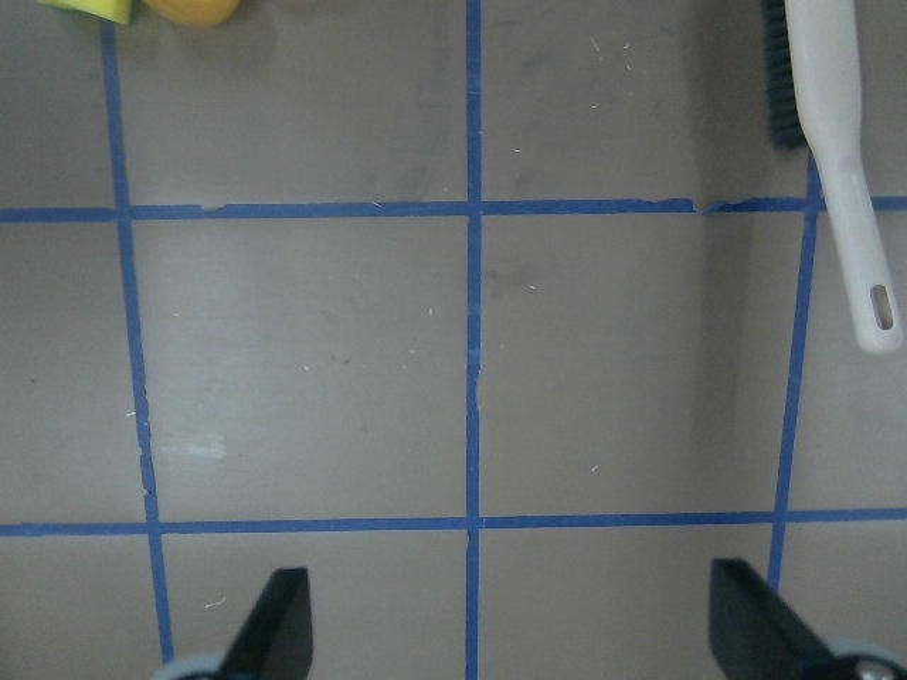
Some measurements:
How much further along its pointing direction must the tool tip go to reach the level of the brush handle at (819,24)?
24.5 cm or so.
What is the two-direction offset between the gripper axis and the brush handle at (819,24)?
That's 19.6 cm right and 21.8 cm up.
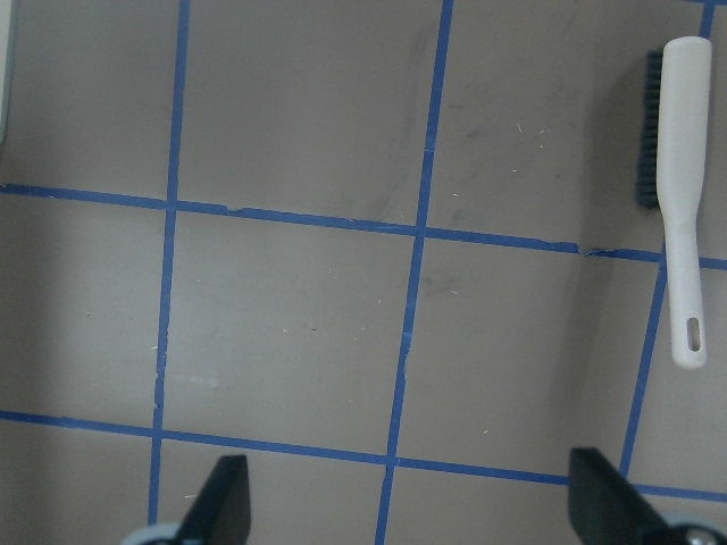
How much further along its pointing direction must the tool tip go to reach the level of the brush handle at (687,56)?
29.3 cm or so.
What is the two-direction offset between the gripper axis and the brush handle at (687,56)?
That's 24.8 cm right and 20.7 cm up.
